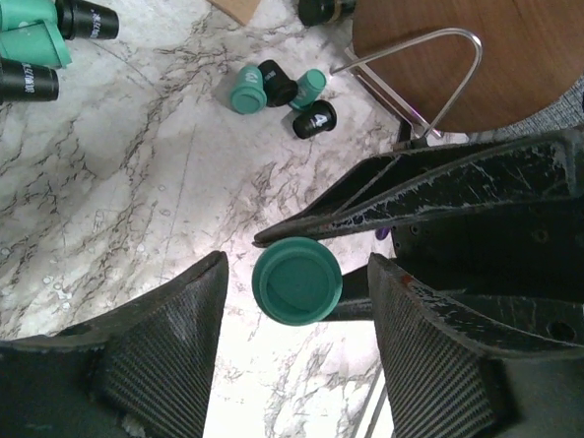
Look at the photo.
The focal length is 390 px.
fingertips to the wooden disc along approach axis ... 11.5 in
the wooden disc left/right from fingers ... 9.3 in to the right
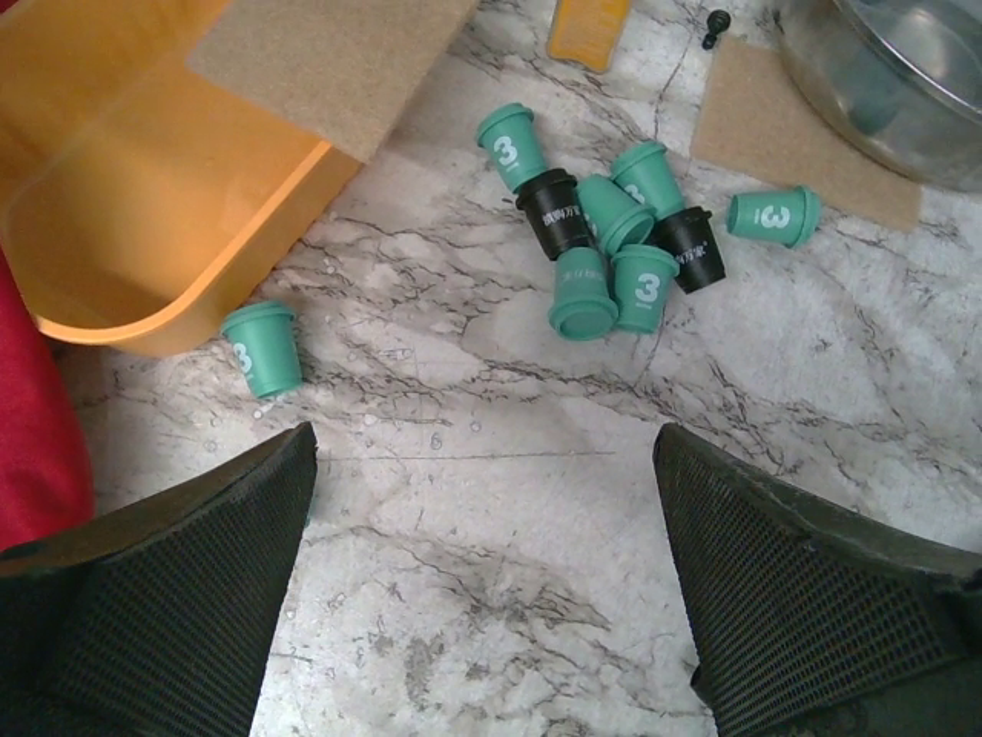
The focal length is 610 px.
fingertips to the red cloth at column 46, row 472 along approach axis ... 1.6 in
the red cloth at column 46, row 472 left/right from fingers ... 6.9 in to the left
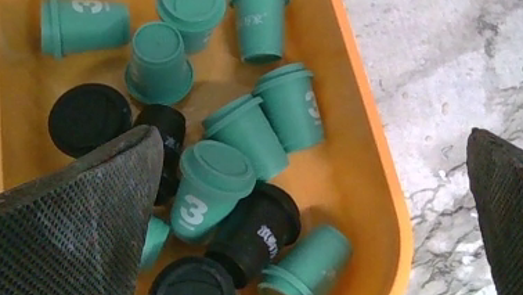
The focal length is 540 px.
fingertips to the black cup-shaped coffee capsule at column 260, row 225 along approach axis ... 0.9 in
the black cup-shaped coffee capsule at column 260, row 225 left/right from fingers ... 0.8 in to the left
